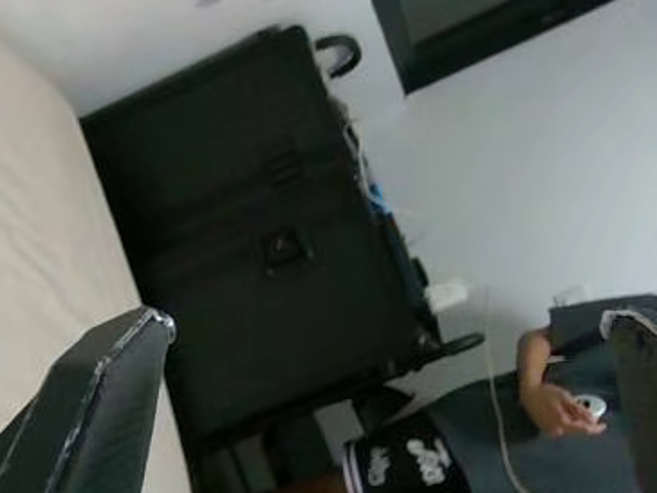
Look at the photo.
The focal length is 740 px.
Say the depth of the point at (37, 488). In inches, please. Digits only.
3
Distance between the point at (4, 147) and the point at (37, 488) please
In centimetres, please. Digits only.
95
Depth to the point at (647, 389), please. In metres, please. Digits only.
0.10
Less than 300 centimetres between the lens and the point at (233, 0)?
Yes
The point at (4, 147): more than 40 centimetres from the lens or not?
Yes
